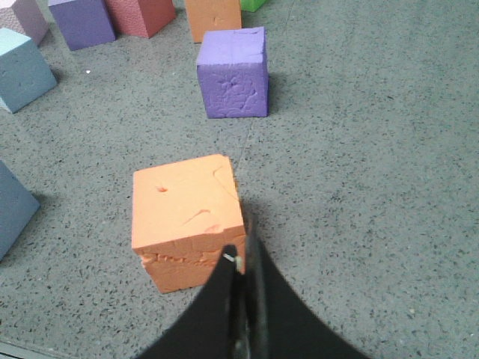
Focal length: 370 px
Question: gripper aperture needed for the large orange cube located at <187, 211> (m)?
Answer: Around 0.062 metres.

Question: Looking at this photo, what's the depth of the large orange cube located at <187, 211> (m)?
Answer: Around 0.215 metres.

